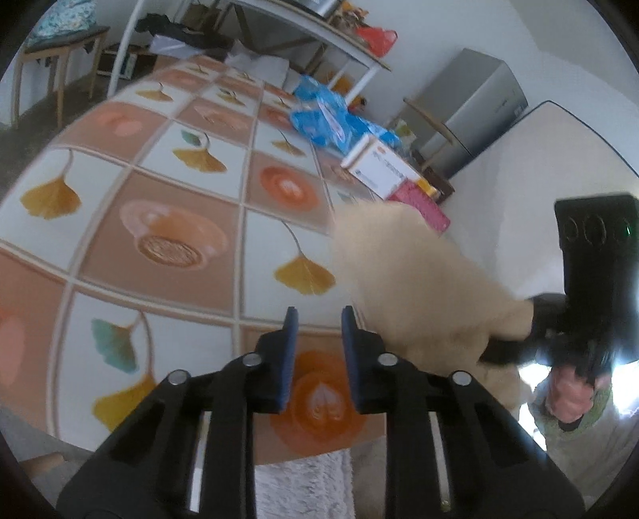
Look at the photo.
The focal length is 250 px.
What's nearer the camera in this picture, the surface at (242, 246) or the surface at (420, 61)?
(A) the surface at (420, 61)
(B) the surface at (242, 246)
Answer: B
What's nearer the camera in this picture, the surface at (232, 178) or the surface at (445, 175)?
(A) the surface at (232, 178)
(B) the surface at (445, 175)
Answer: A
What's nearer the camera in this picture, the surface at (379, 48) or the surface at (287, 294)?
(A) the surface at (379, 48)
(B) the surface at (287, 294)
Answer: B
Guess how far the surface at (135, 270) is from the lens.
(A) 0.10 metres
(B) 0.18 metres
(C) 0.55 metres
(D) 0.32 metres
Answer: A
